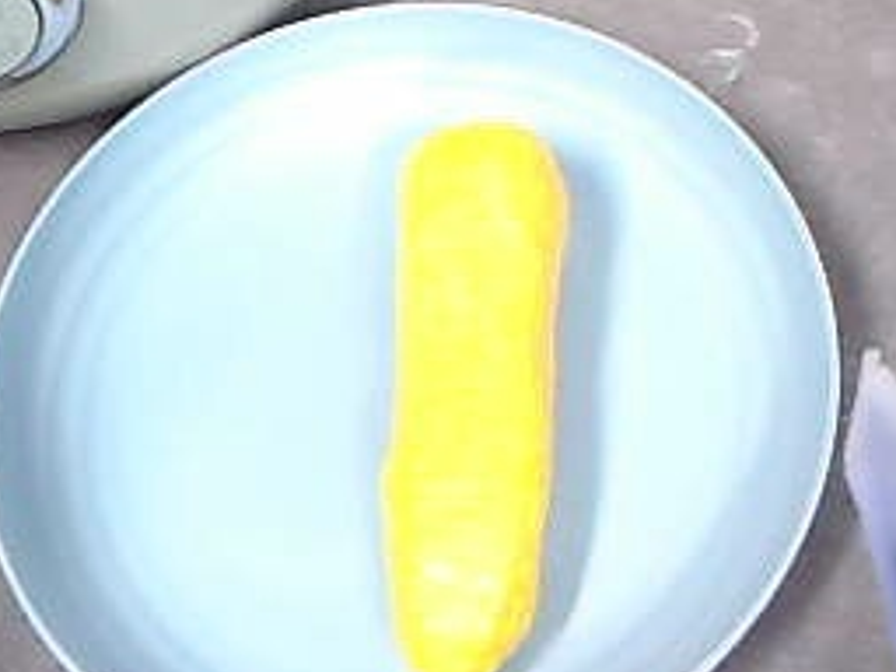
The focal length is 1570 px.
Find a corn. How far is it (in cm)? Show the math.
Position in the image: (474, 400)
Edge pixels: (395, 403), (555, 413)
Size in the image = sqrt((555 - 395)^2 + (413 - 403)^2) = 160 px
Actual size ≈ 3.5 cm
Depth = focal length * actual size / size in the image = 1570 * 3.5 / 160 = 34.3 cm
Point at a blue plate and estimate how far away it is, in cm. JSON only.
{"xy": [134, 449], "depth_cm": 37.8}
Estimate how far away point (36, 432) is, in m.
0.377
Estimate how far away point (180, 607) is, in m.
0.355
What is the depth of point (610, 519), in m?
0.348
